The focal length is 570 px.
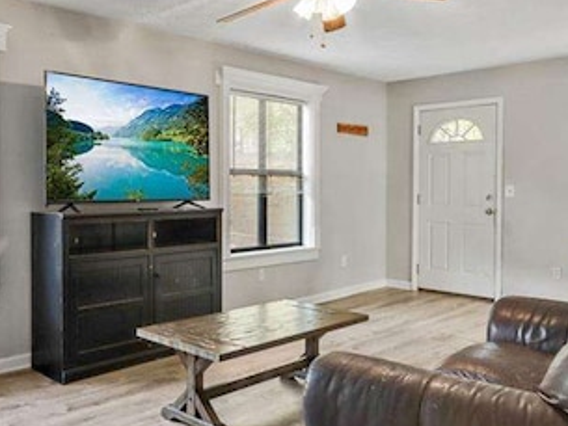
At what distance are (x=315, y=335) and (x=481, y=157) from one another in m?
3.80

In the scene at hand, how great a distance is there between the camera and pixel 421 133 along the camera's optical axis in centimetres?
658

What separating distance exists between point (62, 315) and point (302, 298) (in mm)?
2829

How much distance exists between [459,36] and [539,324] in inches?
109

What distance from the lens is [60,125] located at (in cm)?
340

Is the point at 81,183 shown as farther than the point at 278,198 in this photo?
No

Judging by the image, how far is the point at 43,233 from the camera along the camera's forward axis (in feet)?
11.2

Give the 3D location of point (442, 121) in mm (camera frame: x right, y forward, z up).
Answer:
(1624, 6459, 988)

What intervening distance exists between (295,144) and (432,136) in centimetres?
169

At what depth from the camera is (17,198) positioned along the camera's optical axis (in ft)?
11.3

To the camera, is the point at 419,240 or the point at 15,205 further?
the point at 419,240

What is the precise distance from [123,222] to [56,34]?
1.36 m

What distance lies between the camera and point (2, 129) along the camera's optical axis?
3.33 metres

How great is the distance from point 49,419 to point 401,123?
16.7ft

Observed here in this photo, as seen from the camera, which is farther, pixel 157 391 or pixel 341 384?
pixel 157 391

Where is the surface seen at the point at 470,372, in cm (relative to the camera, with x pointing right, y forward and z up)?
(69, 241, -61)

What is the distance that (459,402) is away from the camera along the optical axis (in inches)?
63.6

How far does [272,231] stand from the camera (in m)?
5.47

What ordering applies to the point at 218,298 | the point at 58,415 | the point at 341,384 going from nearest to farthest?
the point at 341,384, the point at 58,415, the point at 218,298

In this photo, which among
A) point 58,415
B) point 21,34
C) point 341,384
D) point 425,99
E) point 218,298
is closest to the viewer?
point 341,384

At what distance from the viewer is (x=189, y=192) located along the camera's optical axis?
4.32 metres

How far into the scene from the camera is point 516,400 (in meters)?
1.60

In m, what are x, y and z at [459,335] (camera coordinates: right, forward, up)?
(1.30, 4.79, -0.94)
